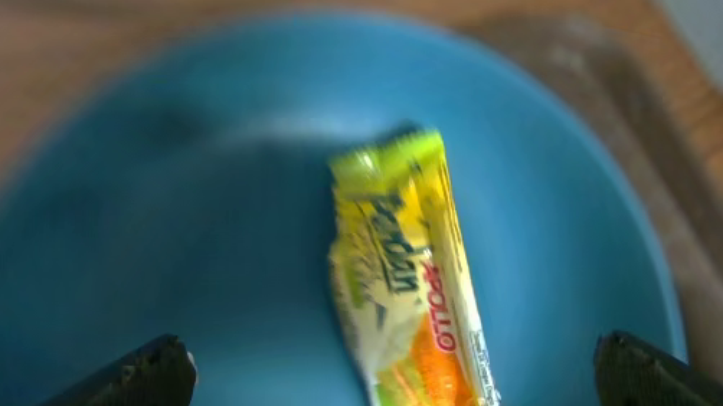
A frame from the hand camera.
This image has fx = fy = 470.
Input: How far from the camera would you say point (x=516, y=56) is in millimetres? Tell me briefly.
Output: It's 227 millimeters away.
Input: How far is point (x=458, y=356) from where the picture was taken in millimetres? Tell me briefly.
Output: The camera is 150 millimeters from point (x=458, y=356).
Input: How far is point (x=661, y=131) from where the picture was taken in millimetres? Tell me briefly.
Output: Roughly 231 millimeters.
Input: I'm trying to tell which is farther from the camera, point (x=137, y=68) or point (x=667, y=363). Tell me briefly.
Output: My answer is point (x=137, y=68).
